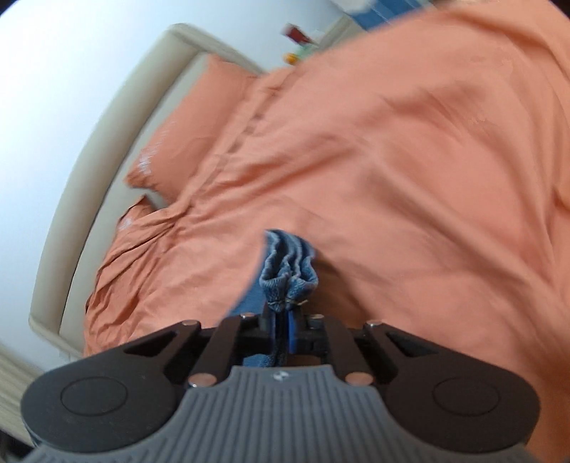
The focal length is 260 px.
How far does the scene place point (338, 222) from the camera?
24.5cm

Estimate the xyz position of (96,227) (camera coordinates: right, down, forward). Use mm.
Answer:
(-890, -62, 1075)

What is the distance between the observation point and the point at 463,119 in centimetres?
15.1

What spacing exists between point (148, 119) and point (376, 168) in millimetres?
1205

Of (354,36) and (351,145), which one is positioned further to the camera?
(354,36)

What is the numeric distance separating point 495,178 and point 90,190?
1.395 meters

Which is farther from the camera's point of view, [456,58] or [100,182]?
[100,182]

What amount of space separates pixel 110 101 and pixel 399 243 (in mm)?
1344

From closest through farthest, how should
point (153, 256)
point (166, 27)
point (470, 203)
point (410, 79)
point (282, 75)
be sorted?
point (470, 203)
point (410, 79)
point (282, 75)
point (153, 256)
point (166, 27)

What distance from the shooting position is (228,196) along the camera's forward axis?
1.654ft

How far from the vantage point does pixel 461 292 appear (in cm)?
12.7

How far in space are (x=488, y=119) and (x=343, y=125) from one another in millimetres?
182

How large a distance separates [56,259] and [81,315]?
0.338 meters

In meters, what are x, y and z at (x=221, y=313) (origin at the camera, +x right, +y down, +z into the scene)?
(-0.078, 0.098, 0.341)

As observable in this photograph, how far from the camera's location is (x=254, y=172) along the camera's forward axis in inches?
17.29

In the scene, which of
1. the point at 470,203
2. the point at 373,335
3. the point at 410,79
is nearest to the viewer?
the point at 373,335

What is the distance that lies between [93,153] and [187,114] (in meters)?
0.532

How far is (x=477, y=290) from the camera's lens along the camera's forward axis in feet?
0.386

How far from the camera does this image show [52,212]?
1.024 m

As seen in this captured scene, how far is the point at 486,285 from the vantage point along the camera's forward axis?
11.4cm

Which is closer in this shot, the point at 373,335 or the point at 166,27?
the point at 373,335

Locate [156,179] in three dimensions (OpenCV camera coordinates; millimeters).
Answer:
(-484, -242, 954)

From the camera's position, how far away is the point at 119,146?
102.6 cm
